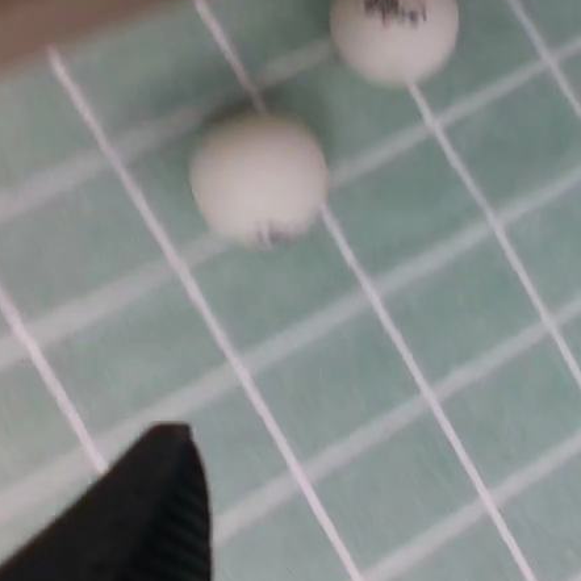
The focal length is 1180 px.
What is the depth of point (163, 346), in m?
0.359
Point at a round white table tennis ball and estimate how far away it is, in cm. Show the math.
Pixel: (392, 7)
Edge pixels: (331, 23), (458, 23)
Apparent size = 458 - 331 = 127 px
True size ≈ 3.8 cm
Distance = focal length · true size / apparent size = 1180 · 3.8 / 127 = 35.3 cm
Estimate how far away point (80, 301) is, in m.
0.355
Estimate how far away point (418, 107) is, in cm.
39.4
